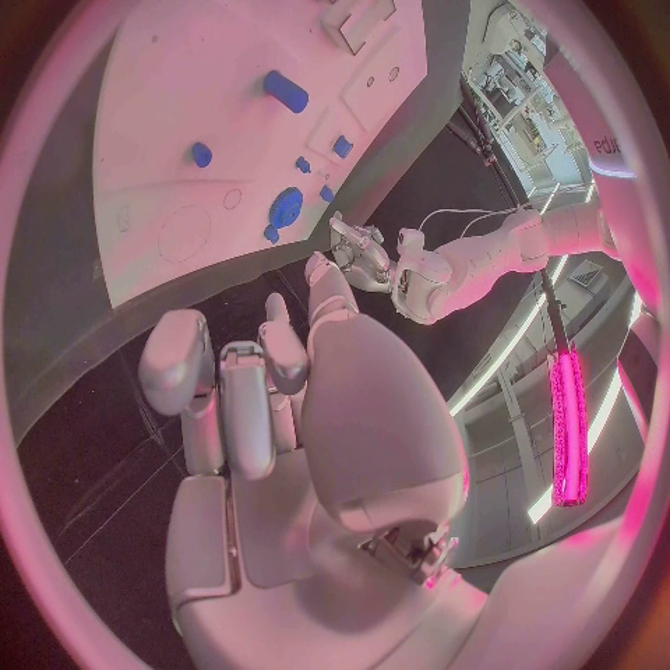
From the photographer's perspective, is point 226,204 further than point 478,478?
No

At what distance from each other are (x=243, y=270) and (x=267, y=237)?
7.0 cm

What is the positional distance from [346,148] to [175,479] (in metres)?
0.830

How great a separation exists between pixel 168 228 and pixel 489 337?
1432 millimetres

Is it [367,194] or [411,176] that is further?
[411,176]

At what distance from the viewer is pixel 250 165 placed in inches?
5.94

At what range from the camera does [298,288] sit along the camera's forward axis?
0.888 metres

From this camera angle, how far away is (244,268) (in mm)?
309

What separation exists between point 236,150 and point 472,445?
3078 mm

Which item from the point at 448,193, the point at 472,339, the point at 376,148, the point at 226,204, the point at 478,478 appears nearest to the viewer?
the point at 226,204

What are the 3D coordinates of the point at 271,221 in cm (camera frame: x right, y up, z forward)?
(-8.5, 13.6, 25.6)

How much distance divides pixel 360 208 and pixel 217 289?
0.485 metres

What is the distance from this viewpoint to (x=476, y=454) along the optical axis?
1886 millimetres

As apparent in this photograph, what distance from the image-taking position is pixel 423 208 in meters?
0.660

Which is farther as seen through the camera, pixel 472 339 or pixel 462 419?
pixel 462 419

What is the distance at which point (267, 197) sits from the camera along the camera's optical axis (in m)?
0.220

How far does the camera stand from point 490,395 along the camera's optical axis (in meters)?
1.990

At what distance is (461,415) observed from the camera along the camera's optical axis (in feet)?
6.751

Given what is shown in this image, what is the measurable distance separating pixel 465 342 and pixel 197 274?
127.1 cm

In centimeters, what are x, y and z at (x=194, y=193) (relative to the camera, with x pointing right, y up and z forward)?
(-12.5, 10.5, 13.0)

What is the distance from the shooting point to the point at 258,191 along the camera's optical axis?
0.200 metres

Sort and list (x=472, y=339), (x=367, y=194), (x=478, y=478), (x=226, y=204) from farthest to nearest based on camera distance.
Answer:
(x=478, y=478)
(x=472, y=339)
(x=367, y=194)
(x=226, y=204)

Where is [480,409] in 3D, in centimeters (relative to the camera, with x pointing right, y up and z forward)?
(207.2, -82.3, 198.3)
